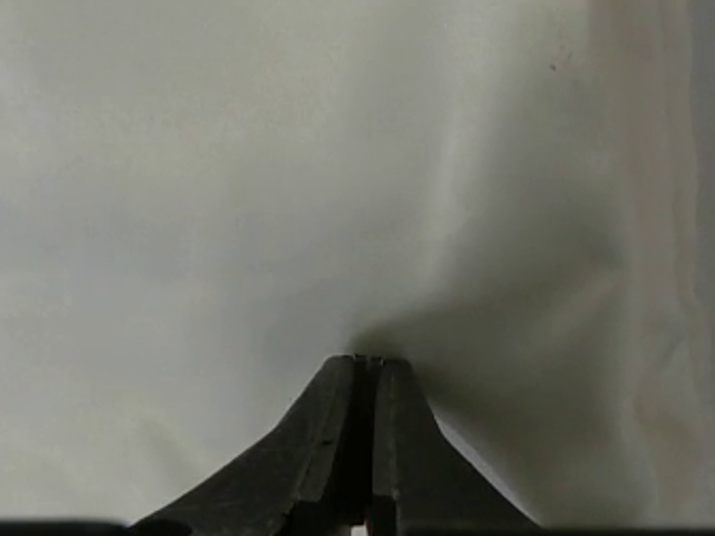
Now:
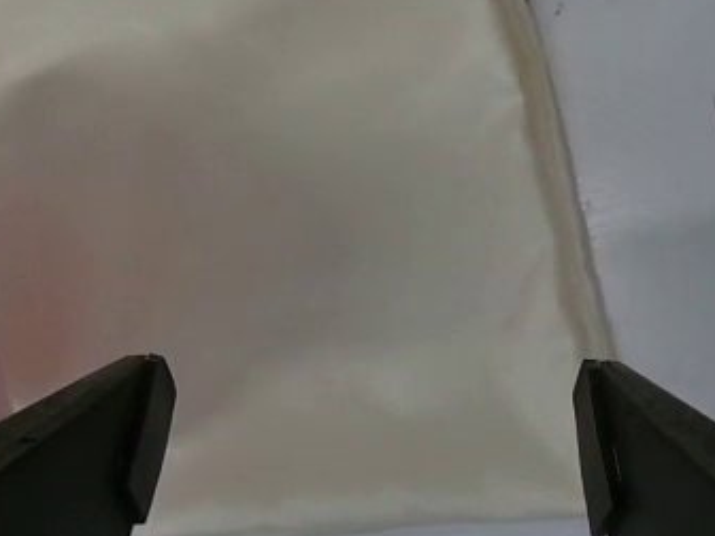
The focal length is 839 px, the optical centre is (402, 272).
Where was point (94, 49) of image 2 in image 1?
out of view
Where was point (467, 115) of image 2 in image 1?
out of view
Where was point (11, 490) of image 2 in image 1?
on the gripper
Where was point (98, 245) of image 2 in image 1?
out of view
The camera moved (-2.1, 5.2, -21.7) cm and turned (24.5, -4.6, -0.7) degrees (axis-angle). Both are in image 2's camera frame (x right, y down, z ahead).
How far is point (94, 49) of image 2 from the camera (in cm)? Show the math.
Match in image 1: out of view, so can't triangulate
Depth by eye ≈ 40.5 cm
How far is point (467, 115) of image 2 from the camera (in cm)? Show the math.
Match in image 1: out of view, so can't triangulate
Depth by eye ≈ 33.7 cm
